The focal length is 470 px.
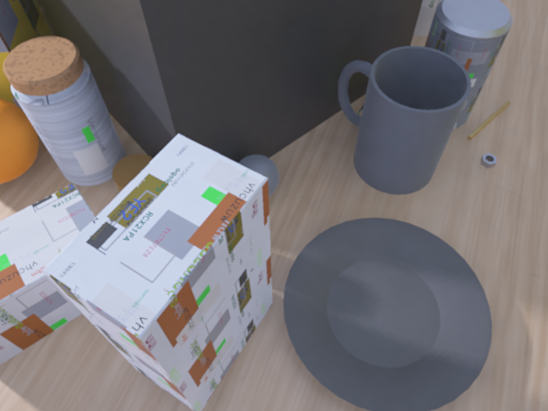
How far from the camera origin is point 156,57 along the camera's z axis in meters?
0.300

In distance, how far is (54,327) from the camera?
14.64 inches

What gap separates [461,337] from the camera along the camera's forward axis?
359 mm

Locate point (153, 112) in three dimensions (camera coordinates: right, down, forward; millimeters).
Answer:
(-96, -75, 372)

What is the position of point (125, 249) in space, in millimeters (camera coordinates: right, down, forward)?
(-70, 21, 220)

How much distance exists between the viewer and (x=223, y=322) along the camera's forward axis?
0.291 meters

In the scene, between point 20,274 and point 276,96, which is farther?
point 276,96

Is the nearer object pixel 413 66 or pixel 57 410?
pixel 57 410

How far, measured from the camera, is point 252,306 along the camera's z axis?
335mm

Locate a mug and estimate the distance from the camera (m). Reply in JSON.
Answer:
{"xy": [400, 131], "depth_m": 0.379}

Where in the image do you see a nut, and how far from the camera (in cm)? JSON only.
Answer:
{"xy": [488, 158], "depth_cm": 46.8}

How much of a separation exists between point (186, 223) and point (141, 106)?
0.201m

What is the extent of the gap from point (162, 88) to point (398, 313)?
0.250 metres

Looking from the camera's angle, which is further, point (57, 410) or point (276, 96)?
point (276, 96)

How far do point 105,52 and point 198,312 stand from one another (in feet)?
0.829

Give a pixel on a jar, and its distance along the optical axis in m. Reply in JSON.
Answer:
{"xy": [65, 108], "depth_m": 0.370}

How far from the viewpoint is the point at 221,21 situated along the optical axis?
316mm

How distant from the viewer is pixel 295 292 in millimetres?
377

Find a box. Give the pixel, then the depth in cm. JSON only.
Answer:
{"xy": [177, 268], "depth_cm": 21.5}

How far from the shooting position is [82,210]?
13.90 inches

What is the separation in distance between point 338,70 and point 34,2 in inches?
12.56
